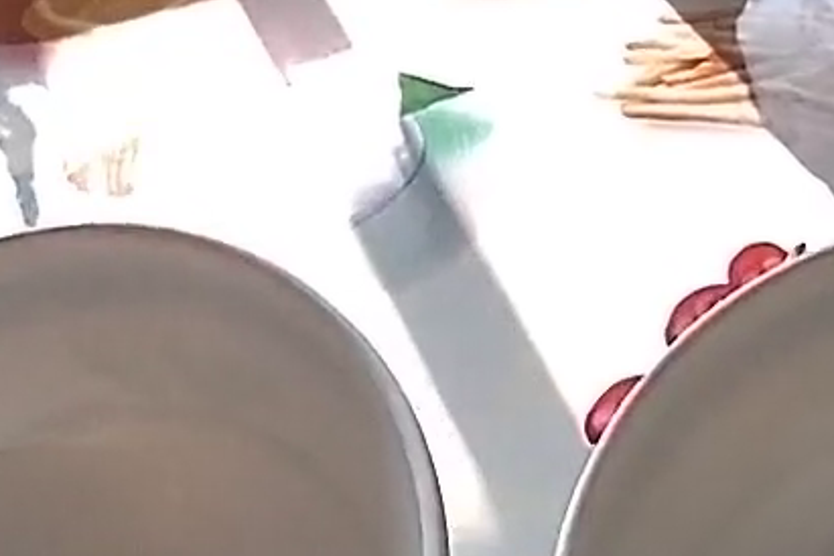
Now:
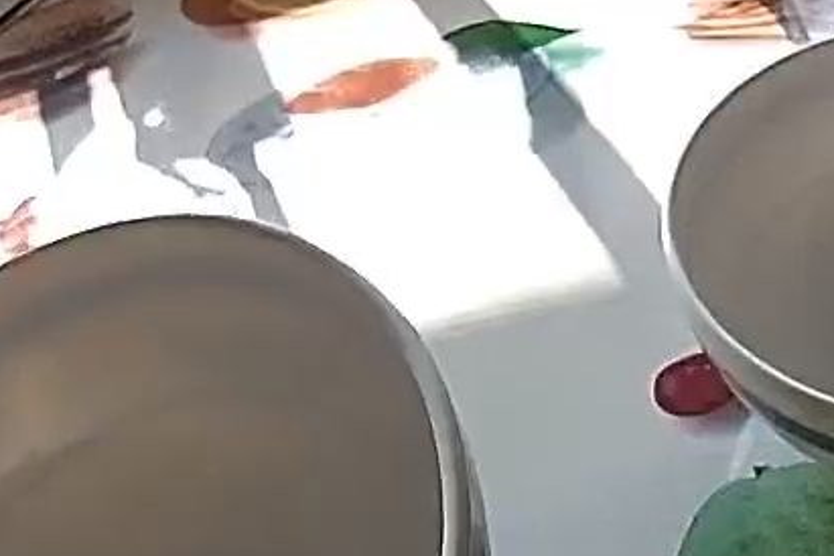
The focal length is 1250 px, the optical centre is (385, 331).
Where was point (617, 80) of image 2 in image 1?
[515, 166]
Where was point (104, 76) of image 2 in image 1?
out of view
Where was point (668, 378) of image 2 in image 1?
out of view
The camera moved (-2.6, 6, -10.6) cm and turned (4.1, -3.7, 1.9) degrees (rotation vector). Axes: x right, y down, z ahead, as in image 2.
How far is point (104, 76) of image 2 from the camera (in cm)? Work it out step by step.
Same point in image 1: out of view, so can't triangulate
Estimated depth ≈ 45.5 cm
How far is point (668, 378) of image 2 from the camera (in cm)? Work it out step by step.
Same point in image 1: out of view, so can't triangulate
Estimated depth ≈ 28.8 cm
